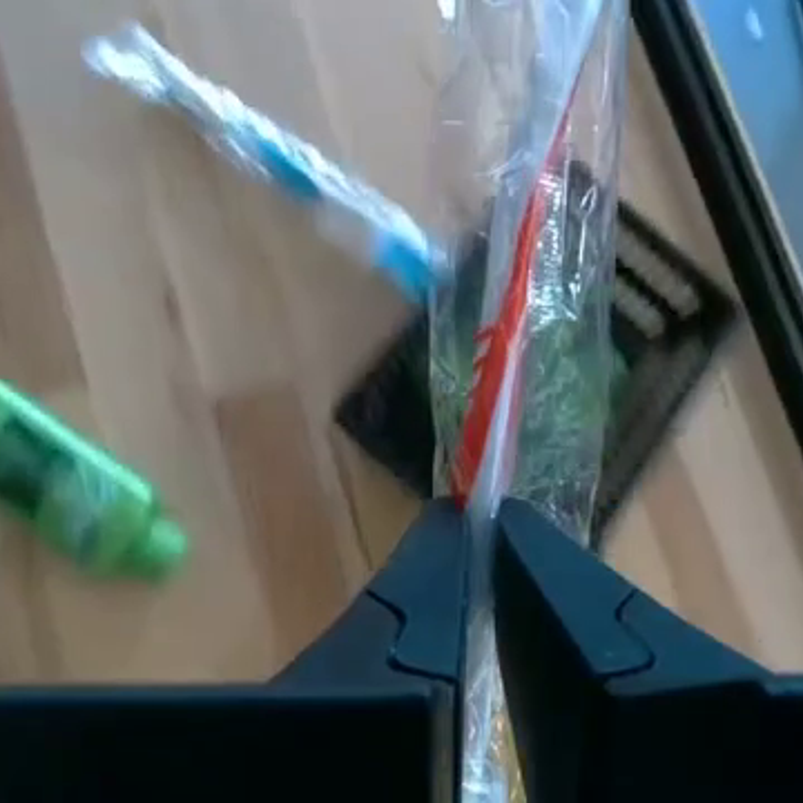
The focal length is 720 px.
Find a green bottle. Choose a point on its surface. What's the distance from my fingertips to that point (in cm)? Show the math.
Where the fingertips would meet: at (486, 523), depth ≈ 10.9 cm
Green bottle: at (7, 449), depth ≈ 25.9 cm
Ahead = object depth - fingertip depth = 25.9 - 10.9 = 15.0 cm
Right of the fingertips ≈ -15.8 cm
Down from the fingertips ≈ -0.1 cm
Distance = sqrt(ahead^2 + right^2 + down^2) = sqrt(15.0^2 + (-15.8)^2 + (-0.1)^2) = 21.8 cm
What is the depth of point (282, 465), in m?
0.304
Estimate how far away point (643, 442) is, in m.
0.296
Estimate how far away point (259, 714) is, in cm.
3.4
